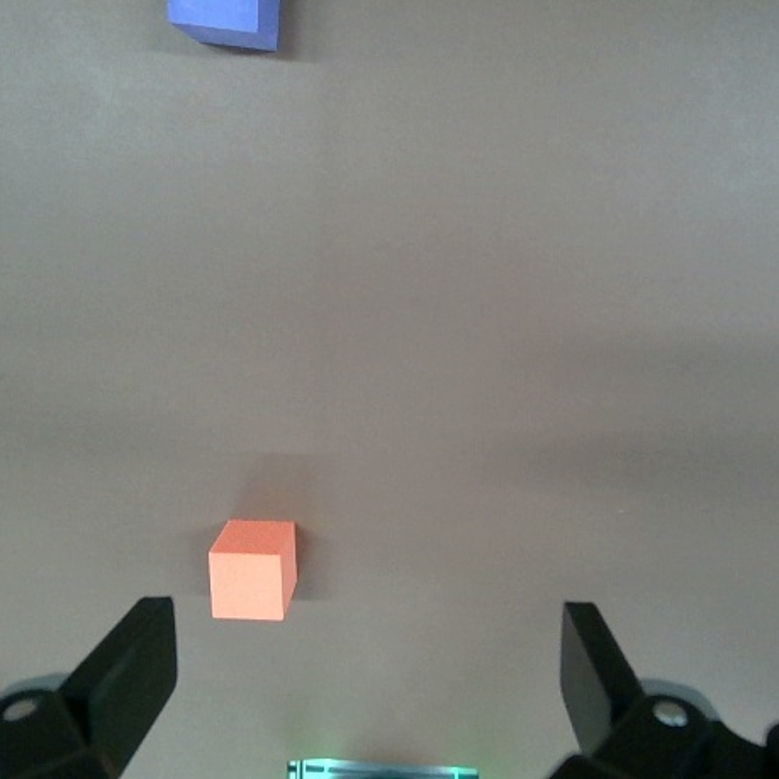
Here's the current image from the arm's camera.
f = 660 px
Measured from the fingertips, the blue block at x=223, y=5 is 42 centimetres away.
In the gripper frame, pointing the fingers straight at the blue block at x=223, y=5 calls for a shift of 11 centimetres to the left and 27 centimetres up.
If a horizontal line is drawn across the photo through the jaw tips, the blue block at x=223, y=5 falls above it.
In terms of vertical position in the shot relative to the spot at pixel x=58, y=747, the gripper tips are further up.
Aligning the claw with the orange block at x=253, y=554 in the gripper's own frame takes 12 centimetres to the left and 13 centimetres down.
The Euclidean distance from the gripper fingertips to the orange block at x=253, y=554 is 41 centimetres.
